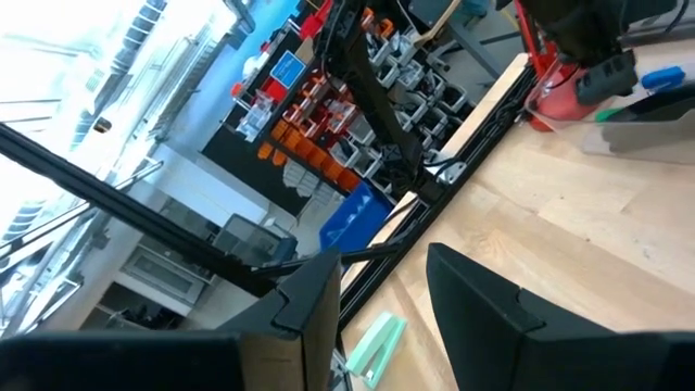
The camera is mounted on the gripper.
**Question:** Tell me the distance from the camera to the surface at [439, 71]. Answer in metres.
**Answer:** It's roughly 2.25 m from the lens.

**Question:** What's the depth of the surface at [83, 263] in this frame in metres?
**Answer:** Roughly 4.76 m.

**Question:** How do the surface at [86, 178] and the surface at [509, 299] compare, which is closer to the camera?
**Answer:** It looks like the surface at [509, 299] is nearer.

